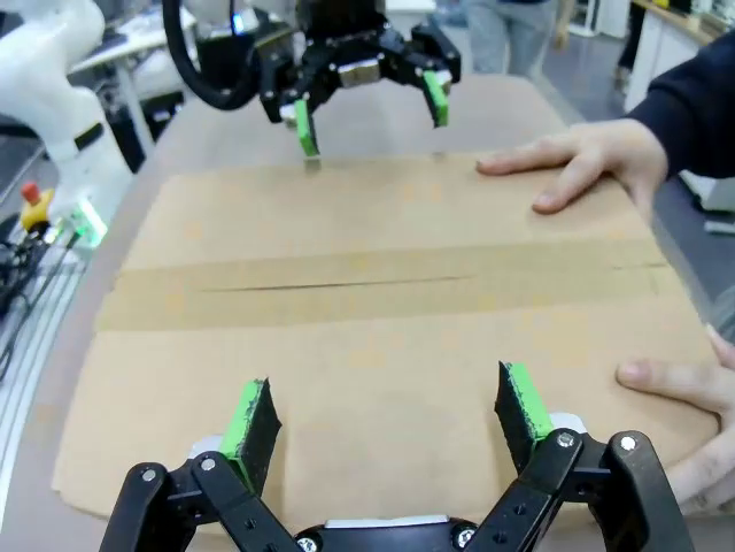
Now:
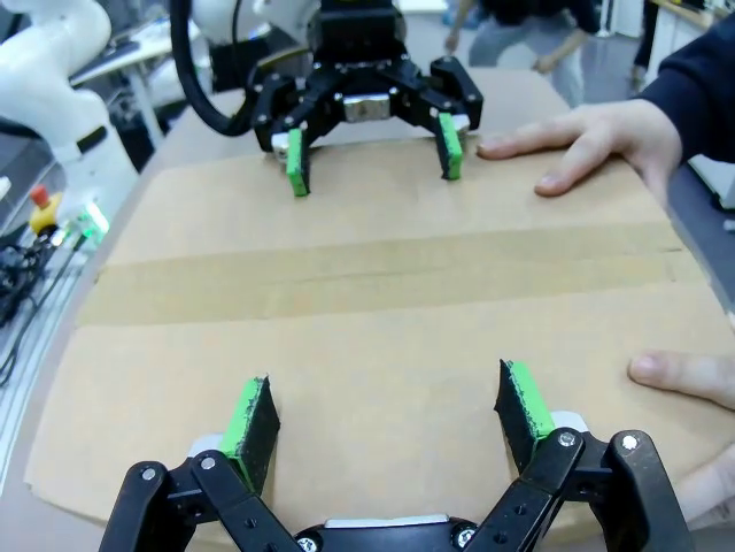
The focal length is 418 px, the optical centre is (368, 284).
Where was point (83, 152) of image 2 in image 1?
[80, 149]
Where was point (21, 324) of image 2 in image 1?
[14, 323]
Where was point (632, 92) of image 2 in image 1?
[616, 93]
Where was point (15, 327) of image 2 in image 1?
[8, 325]
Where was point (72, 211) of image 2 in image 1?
[66, 208]
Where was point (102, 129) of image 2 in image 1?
[99, 126]
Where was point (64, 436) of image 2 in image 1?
[99, 445]
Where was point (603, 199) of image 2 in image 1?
[598, 215]
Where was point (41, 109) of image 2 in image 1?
[38, 106]
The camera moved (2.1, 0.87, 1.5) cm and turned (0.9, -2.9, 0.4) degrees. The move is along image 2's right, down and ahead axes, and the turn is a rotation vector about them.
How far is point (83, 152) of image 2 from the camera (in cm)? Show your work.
Match in image 1: (80, 149)
Lens distortion: too large to triangulate
Estimated depth ≈ 48.6 cm
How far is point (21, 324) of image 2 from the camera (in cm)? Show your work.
Match in image 1: (14, 323)
Lens distortion: too large to triangulate
Estimated depth ≈ 51.0 cm
